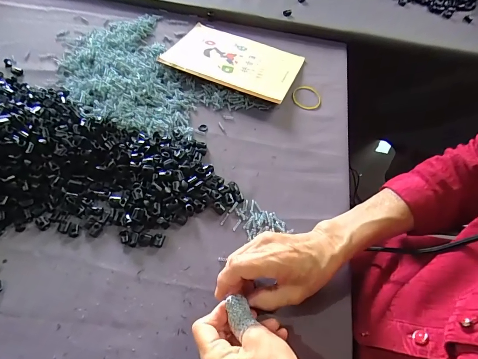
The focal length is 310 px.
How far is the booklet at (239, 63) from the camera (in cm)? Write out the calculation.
Edge pixels: (175, 43), (293, 82)
Physical size ≈ 20.6 cm
Size in pixels = √((293 - 175)² + (82 - 43)²) = 124 px
Distance = focal length × physical size / size in pixels = 310 × 20.6 / 124 = 51.5 cm
